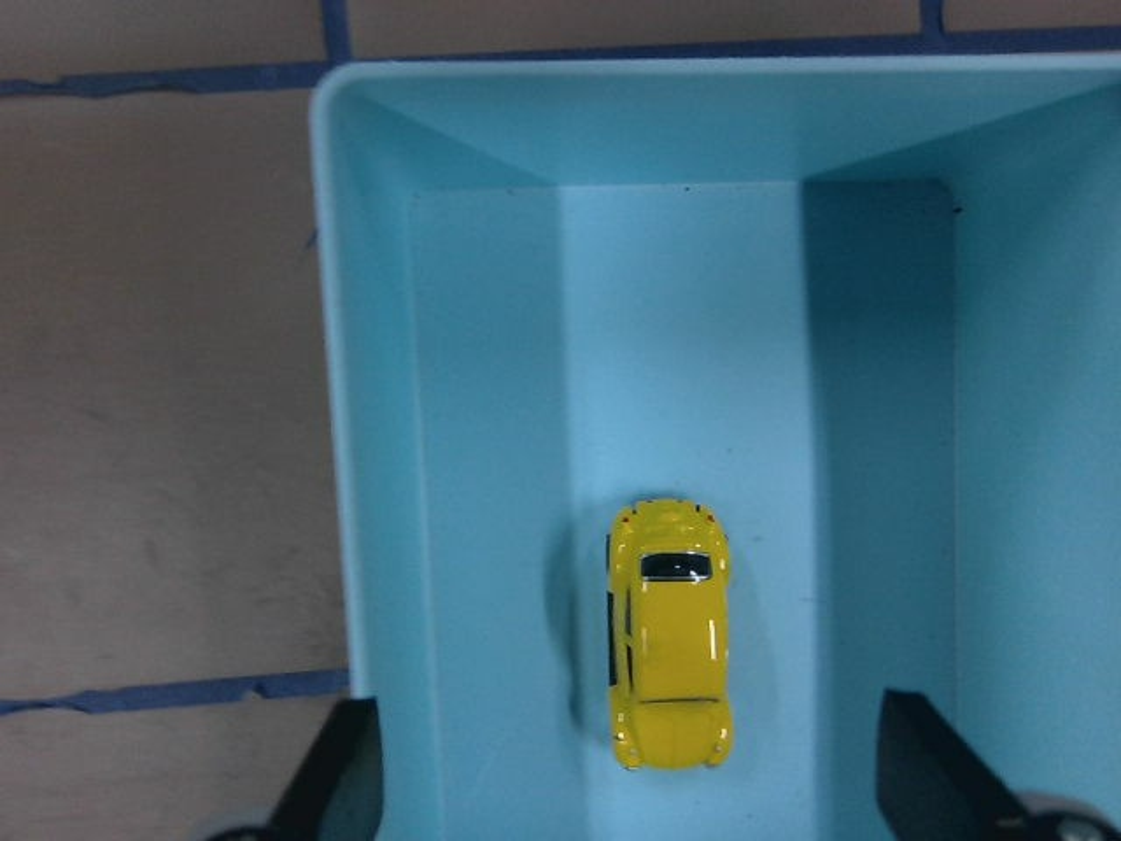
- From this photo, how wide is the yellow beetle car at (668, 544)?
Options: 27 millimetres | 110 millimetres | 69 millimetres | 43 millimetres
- 43 millimetres
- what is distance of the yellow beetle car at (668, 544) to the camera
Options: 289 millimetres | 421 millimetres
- 289 millimetres
